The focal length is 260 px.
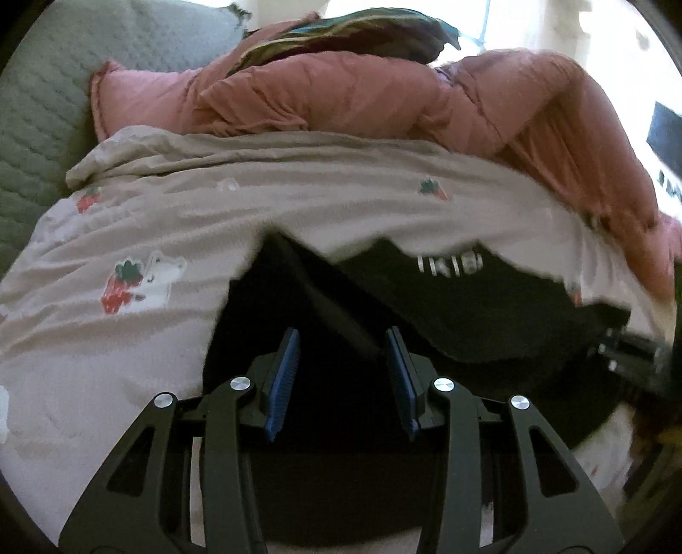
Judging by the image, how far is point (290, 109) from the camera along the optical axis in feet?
1.22

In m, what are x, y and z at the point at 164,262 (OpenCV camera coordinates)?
(-0.179, -0.010, 0.224)

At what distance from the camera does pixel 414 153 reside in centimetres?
43.6

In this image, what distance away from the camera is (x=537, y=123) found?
409 millimetres

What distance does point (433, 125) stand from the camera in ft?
1.40

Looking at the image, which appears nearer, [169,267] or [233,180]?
[169,267]

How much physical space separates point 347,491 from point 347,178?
369 millimetres

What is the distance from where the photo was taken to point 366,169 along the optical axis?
393mm

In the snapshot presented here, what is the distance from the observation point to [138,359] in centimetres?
15.3

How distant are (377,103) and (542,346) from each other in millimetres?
440

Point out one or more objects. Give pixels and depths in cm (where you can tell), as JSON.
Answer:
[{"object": "strawberry-print bedsheet", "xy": [149, 239], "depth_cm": 23.9}, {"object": "bunched pink duvet", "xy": [384, 102], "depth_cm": 39.3}, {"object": "dark screen", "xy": [667, 137]}]

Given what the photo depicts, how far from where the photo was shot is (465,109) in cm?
39.6

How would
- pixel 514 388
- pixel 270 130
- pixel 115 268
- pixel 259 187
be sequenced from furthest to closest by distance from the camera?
pixel 270 130 > pixel 259 187 > pixel 115 268 > pixel 514 388

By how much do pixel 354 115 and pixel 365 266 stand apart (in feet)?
1.00

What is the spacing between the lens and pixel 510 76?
33.0 centimetres

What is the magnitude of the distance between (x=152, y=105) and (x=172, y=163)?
0.21 m

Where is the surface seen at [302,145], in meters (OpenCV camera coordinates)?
(-0.063, -0.214, 0.404)

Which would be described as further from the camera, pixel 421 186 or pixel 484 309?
pixel 421 186
